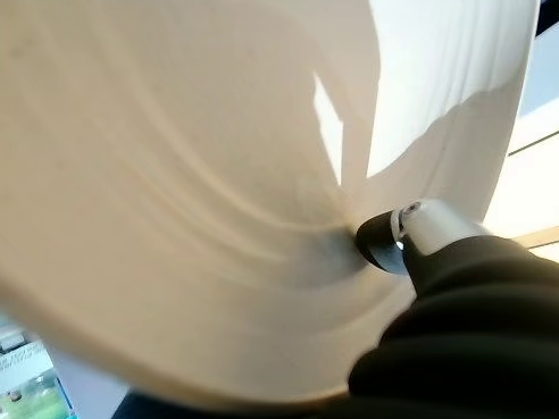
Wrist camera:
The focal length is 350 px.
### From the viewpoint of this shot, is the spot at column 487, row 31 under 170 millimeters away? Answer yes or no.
Yes.

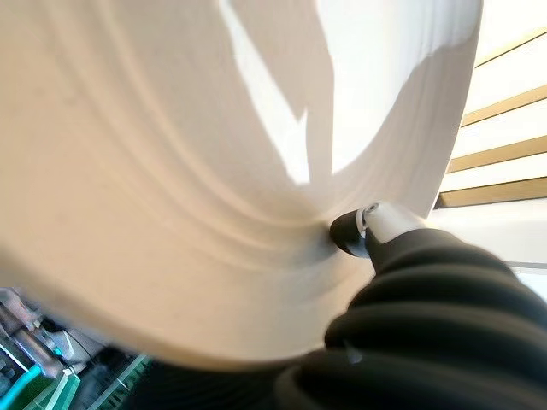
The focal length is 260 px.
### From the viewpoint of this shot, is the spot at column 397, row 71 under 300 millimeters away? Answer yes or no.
Yes.

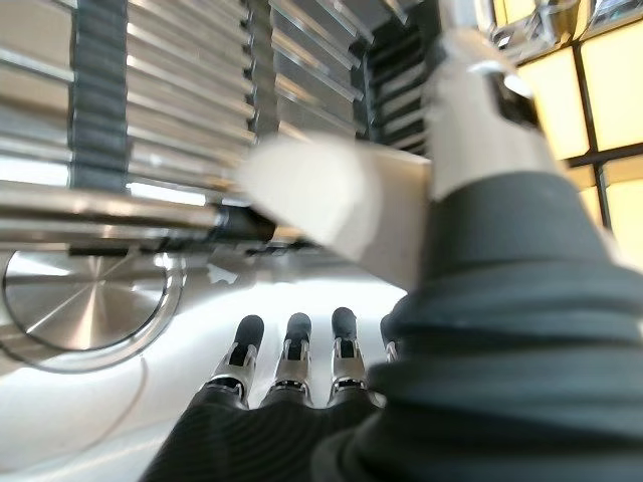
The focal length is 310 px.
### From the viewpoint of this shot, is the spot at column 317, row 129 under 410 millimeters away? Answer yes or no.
Yes.

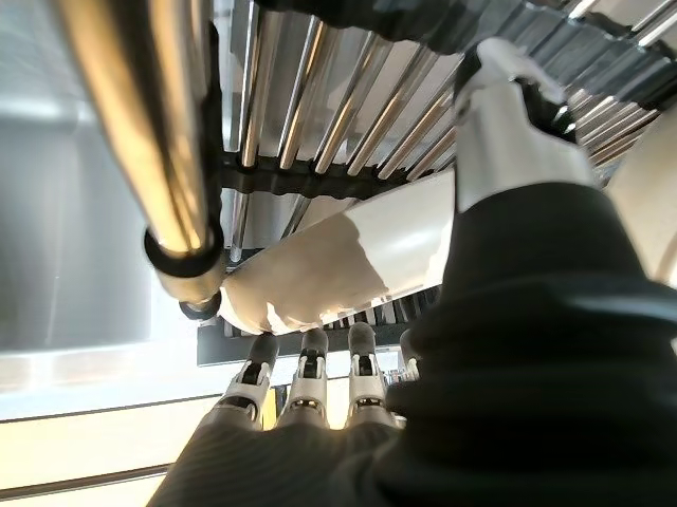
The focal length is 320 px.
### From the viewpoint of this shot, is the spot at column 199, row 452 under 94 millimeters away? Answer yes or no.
Yes.

